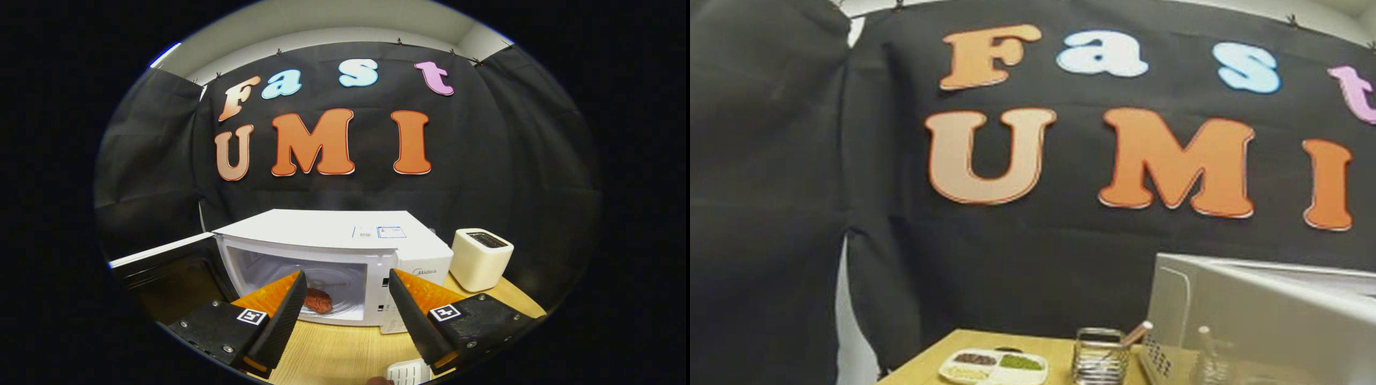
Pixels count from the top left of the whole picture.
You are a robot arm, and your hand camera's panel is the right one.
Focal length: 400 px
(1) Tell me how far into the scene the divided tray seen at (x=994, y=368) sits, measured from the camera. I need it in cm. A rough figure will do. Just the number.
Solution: 57
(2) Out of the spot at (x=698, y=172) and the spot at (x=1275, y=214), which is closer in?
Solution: spot at (x=698, y=172)
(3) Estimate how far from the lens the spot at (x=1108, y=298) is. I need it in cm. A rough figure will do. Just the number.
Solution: 86
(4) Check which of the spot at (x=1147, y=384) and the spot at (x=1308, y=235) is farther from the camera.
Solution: spot at (x=1308, y=235)
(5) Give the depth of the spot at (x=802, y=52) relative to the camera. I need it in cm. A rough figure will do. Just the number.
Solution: 92
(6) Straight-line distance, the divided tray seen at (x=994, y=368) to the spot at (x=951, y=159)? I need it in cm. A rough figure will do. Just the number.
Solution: 62
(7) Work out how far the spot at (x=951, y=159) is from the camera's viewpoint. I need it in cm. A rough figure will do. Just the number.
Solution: 99
